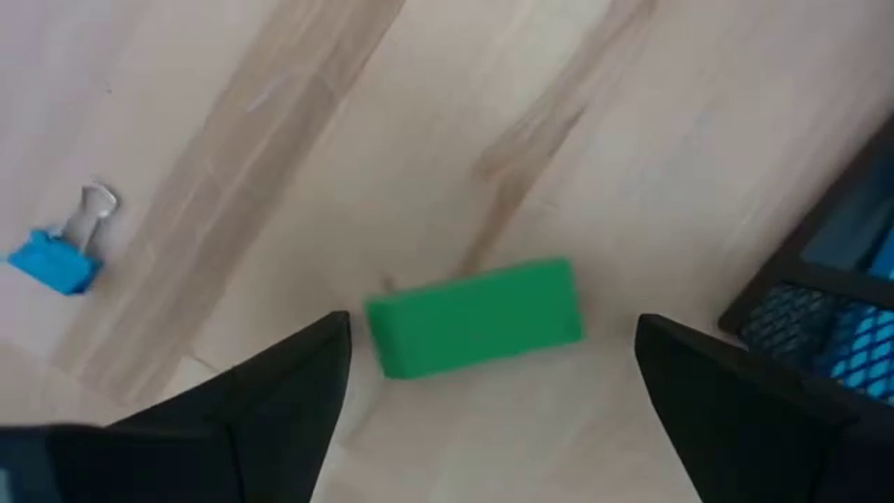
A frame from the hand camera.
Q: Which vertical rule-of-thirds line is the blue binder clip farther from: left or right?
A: right
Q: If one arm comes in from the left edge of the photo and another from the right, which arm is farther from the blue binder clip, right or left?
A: right
